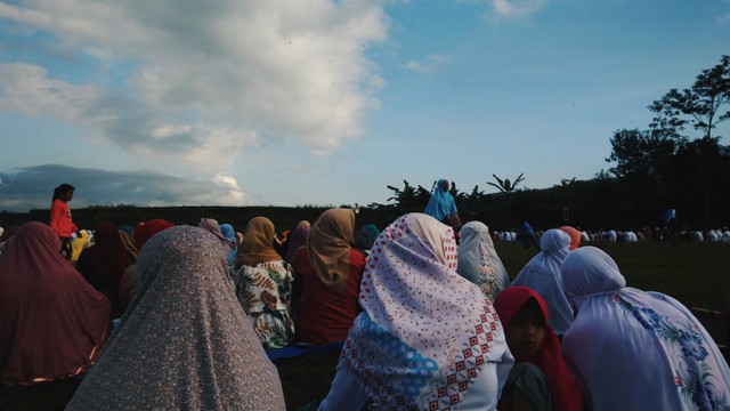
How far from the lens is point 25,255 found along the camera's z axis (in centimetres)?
505

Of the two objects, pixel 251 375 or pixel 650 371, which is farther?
pixel 650 371

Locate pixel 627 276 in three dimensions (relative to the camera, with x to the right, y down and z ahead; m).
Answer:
(5.70, 1.55, 11.80)

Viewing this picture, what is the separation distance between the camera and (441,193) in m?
11.7

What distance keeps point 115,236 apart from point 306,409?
4.45 meters

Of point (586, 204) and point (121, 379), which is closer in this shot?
point (121, 379)

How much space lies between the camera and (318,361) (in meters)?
5.46

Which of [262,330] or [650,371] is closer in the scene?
[650,371]

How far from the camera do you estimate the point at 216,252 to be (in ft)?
7.22

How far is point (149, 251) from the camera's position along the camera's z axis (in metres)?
2.16

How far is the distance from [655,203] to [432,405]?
3917 cm

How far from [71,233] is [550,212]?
3323 cm

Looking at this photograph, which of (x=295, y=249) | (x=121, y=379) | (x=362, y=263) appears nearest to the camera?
(x=121, y=379)

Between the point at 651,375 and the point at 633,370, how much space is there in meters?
0.08

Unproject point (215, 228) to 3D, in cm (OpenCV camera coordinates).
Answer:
(-200, 31, 727)

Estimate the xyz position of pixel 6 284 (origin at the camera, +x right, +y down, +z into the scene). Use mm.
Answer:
(-3283, 726, 4977)

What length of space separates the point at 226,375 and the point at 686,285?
10.5 metres

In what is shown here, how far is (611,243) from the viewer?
90.0 feet

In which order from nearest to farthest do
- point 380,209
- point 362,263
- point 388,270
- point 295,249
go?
point 388,270 → point 362,263 → point 295,249 → point 380,209

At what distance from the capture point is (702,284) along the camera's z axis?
1025 centimetres

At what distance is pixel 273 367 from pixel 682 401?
1857mm

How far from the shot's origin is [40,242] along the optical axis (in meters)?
5.07

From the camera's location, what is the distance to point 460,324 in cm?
223
